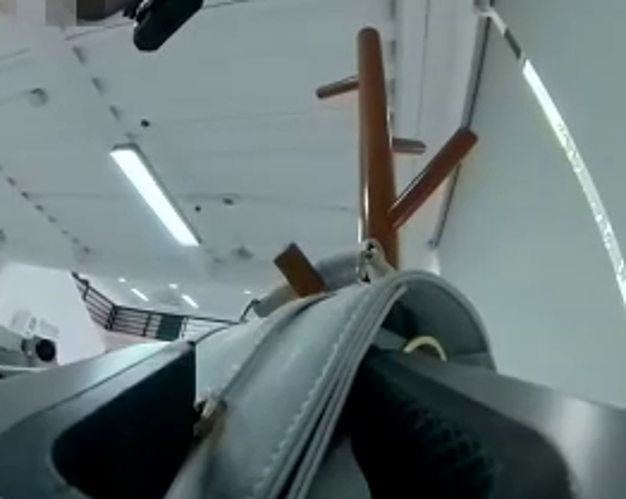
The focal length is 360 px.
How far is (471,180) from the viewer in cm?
159.7

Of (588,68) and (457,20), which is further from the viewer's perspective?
(457,20)

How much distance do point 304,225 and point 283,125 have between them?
1138mm

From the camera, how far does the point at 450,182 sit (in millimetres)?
1945

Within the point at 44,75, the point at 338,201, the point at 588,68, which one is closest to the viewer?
the point at 588,68

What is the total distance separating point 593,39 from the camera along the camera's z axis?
1.854 ft

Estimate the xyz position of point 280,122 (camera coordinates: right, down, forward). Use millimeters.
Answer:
(-190, -764, 2088)

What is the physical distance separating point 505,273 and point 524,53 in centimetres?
72.6

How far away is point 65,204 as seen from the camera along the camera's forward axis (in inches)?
124.40

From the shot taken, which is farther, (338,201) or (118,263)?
(118,263)

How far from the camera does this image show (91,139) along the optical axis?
2303 mm

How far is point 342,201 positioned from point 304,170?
0.455m

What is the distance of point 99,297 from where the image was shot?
6.502m

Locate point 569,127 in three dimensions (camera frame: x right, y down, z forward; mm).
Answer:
(608, -255, 730)

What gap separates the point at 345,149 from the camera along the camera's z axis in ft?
7.420

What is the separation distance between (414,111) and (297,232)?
1712mm

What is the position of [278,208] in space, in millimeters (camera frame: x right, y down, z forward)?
(-277, -323, 2895)

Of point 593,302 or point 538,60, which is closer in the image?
point 593,302

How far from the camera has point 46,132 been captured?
2.258m

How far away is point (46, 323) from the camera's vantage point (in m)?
5.451

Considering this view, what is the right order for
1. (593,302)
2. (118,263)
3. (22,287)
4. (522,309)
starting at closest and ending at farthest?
(593,302)
(522,309)
(118,263)
(22,287)

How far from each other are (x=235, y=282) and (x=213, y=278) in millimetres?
241

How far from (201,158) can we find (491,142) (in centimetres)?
187.4
